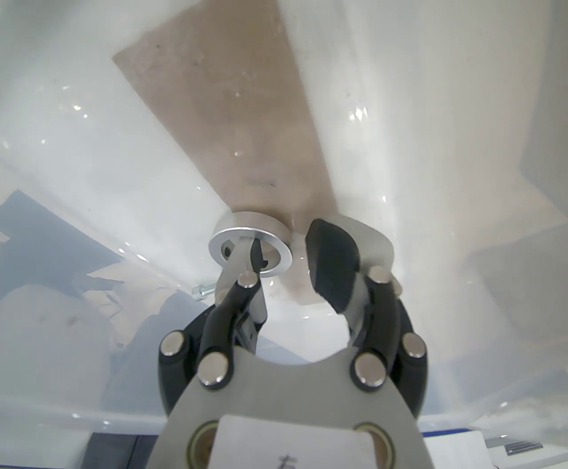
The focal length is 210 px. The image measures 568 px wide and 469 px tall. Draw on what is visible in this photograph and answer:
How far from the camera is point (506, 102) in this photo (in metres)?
0.07

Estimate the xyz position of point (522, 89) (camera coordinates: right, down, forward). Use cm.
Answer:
(8.3, -4.9, 7.1)

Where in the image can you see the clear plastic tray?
[443,133]

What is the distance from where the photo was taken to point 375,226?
0.396ft

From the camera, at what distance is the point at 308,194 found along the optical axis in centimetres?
10.1

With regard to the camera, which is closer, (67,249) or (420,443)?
(420,443)

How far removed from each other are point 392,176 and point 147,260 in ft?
0.49

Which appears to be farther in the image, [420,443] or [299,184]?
[299,184]

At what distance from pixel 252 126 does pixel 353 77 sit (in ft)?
0.12

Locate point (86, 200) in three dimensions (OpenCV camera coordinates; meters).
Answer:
(-0.102, -0.011, 0.096)

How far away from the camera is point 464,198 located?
0.11 meters

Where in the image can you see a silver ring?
(256,222)

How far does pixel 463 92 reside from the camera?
0.07 metres

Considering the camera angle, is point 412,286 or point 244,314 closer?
point 244,314

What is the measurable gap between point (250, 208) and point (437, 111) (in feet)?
0.28

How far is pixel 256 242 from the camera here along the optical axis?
4.39 inches

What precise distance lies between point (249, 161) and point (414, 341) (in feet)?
0.29

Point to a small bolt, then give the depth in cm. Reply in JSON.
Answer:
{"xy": [202, 290], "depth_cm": 16.0}

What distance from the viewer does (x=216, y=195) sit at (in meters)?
0.10

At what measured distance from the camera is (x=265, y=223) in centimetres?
10.6
